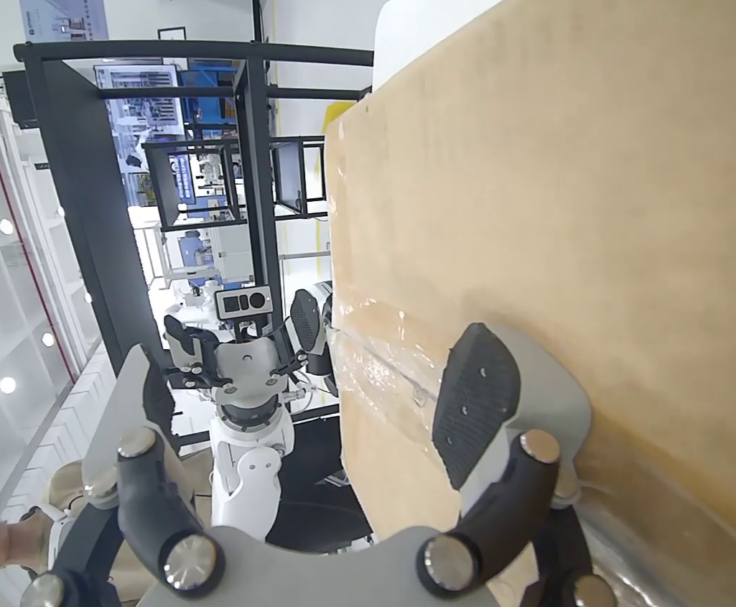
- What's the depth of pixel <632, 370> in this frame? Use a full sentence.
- Pixel <632, 370> appears at a camera distance of 7.8 centimeters.
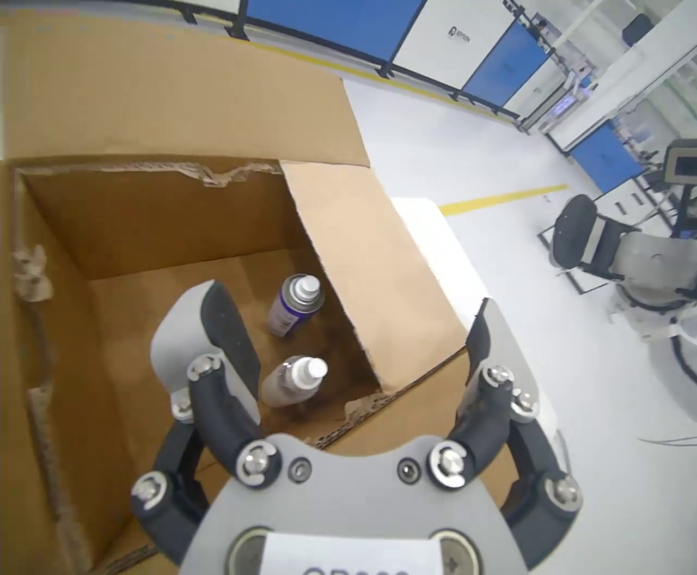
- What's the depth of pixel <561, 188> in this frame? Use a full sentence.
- Pixel <561, 188> appears at a camera distance of 352.1 centimeters.
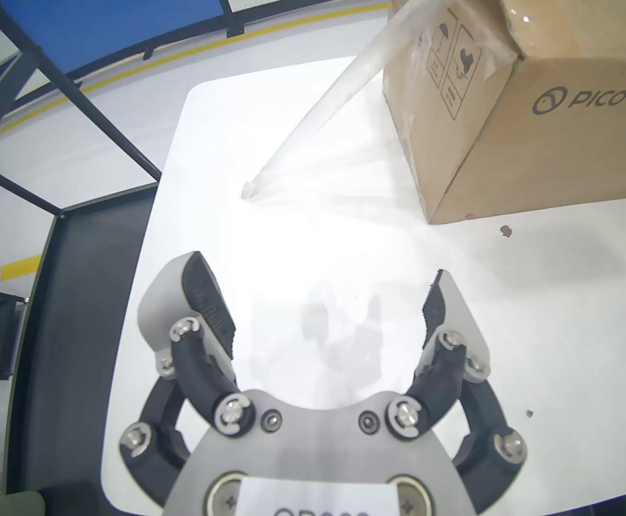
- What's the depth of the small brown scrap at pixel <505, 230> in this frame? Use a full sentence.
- The small brown scrap at pixel <505, 230> appears at a camera distance of 23.4 centimeters.
